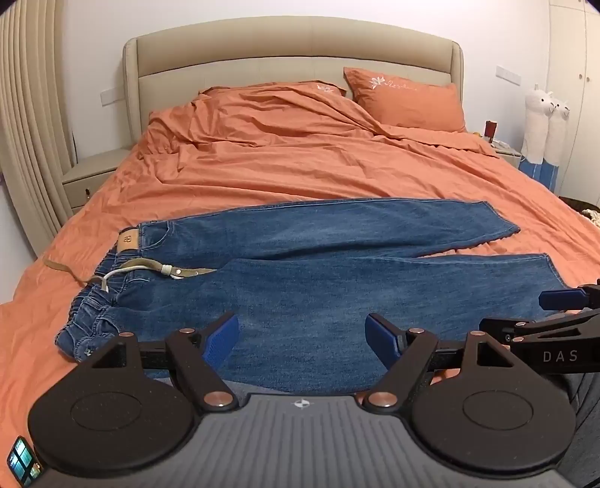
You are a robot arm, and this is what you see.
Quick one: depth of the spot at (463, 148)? Depth: 104.8 cm.
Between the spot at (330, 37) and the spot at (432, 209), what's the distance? The distance is about 109.4 cm.
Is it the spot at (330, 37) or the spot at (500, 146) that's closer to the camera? The spot at (330, 37) is the nearer one.
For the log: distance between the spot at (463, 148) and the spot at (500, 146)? The distance is about 79.9 cm.
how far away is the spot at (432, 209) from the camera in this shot About 62.4 cm.
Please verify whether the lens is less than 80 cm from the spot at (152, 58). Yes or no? No.
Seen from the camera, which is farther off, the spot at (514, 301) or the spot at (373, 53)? I'd go with the spot at (373, 53).
